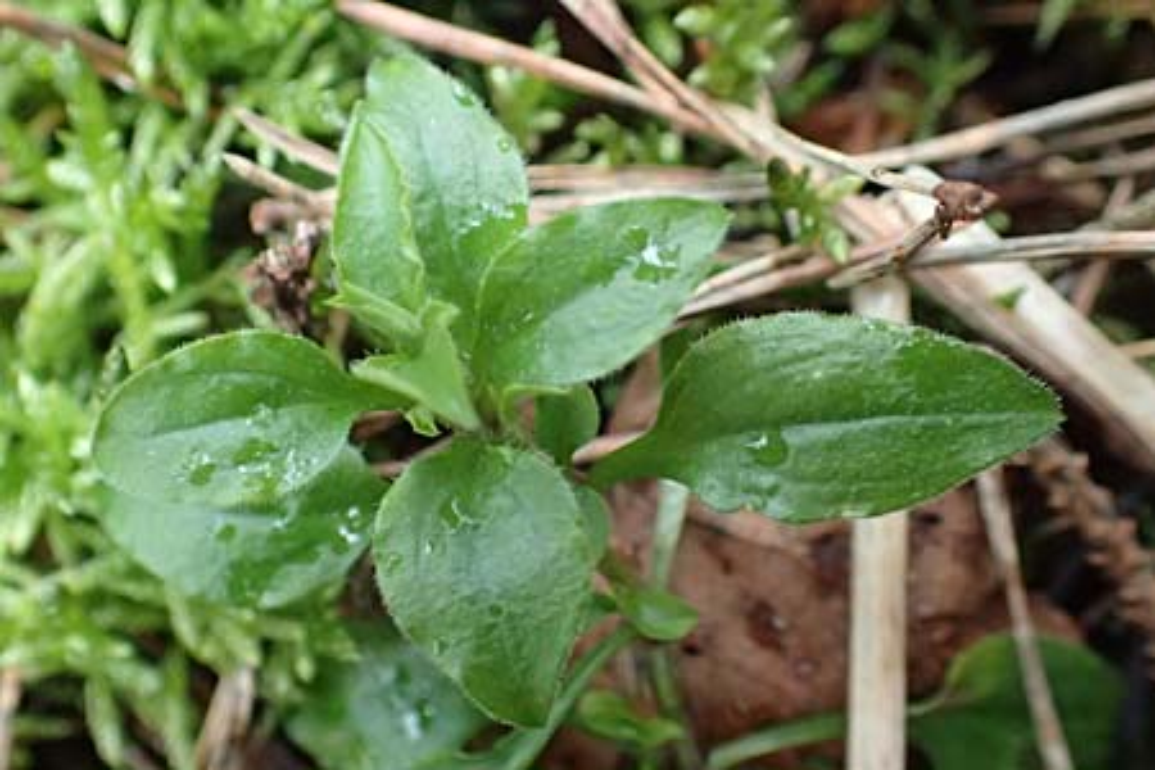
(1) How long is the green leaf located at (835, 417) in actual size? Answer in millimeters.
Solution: About 33 millimetres
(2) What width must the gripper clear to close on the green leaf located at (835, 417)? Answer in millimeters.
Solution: About 14 millimetres
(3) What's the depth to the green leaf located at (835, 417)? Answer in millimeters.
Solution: About 175 millimetres
